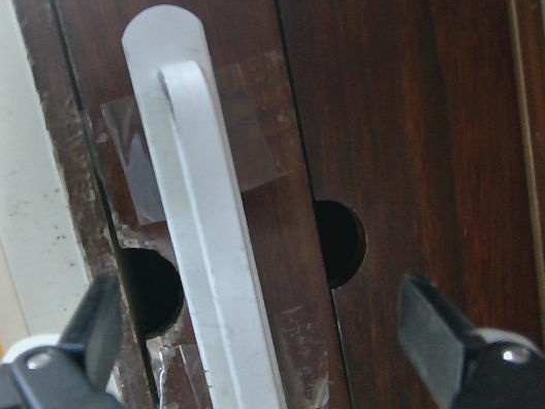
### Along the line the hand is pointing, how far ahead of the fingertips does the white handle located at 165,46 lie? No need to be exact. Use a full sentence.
Projected onto the approach axis, the distance from the fingertips to the white handle located at 165,46 comes to 2 centimeters.

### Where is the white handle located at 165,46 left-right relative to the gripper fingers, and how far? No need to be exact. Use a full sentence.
Laterally, the white handle located at 165,46 lies away from the gripper tips by 3 centimeters left.

